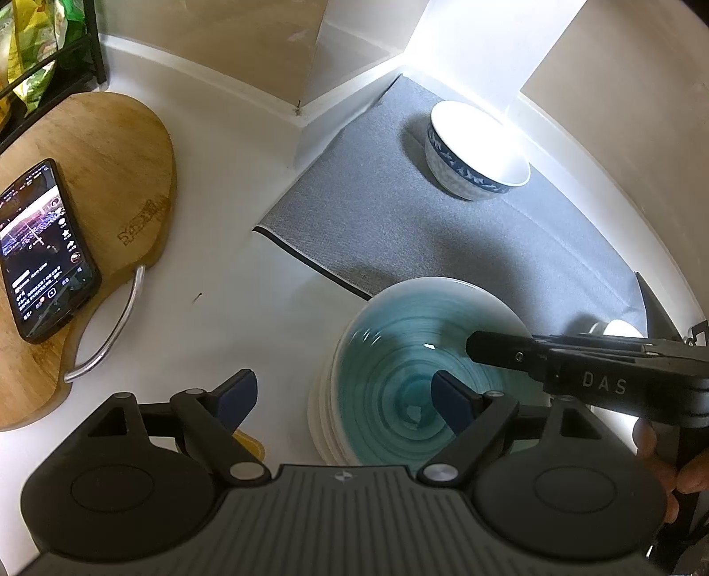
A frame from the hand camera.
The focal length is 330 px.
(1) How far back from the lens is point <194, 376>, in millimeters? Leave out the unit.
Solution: 181
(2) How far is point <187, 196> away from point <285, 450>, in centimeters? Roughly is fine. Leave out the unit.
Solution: 19
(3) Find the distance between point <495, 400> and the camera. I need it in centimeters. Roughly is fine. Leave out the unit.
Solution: 9
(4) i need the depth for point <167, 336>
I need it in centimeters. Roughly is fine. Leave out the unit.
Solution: 19
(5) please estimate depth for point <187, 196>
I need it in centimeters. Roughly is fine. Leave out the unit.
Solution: 22
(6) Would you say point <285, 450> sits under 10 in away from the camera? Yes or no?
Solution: Yes
